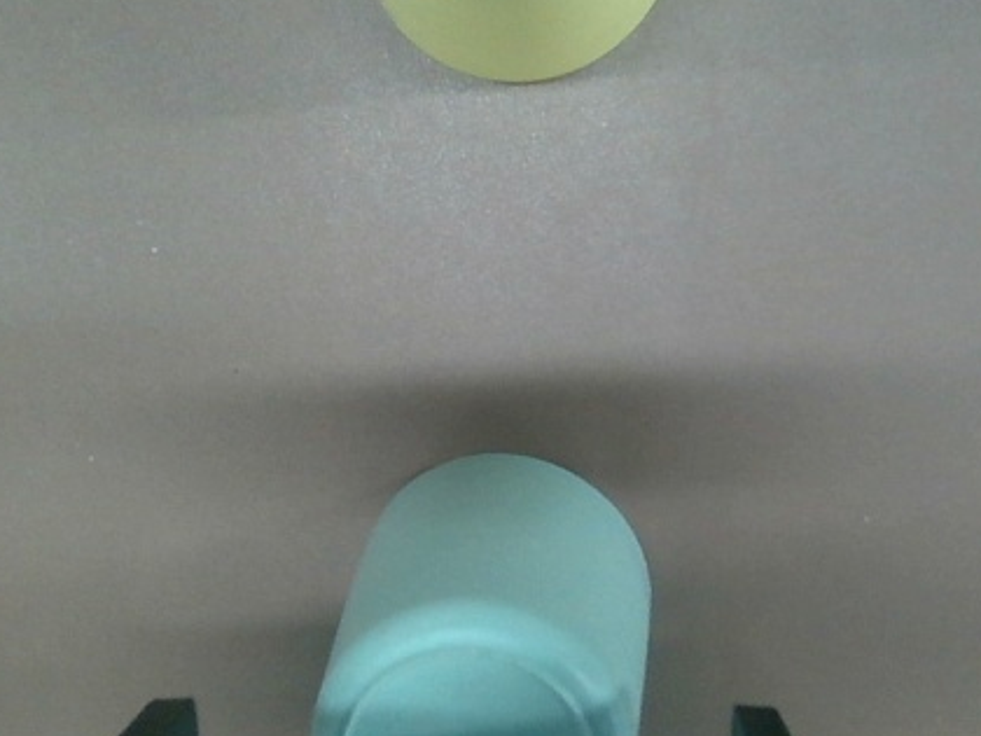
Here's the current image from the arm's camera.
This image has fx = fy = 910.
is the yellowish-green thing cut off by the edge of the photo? yes, only part of it is in view.
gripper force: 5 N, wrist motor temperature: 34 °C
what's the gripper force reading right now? the gripper force is reading 5 N.
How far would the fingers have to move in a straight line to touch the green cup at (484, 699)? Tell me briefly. 0.8 in in a straight line.
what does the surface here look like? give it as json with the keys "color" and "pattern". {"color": "grayish brown", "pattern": "plain"}
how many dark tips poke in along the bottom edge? two dark tips
